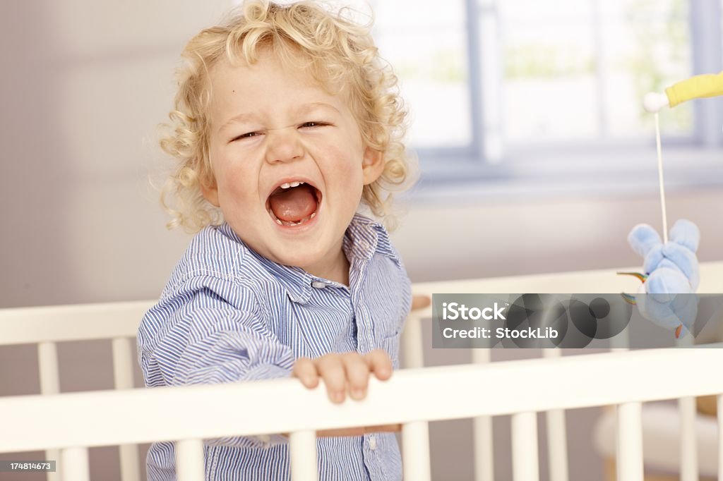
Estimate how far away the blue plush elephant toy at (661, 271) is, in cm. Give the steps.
Edges: (680, 219), (679, 337)
Real size ≈ 7.7 cm
Size in the image = sqrt((680 - 679)^2 + (337 - 219)^2) = 118 px
Focal length ≈ 1680 px
Distance from the camera = focal length * real size / size in the image = 1680 * 7.7 / 118 = 109.6 cm
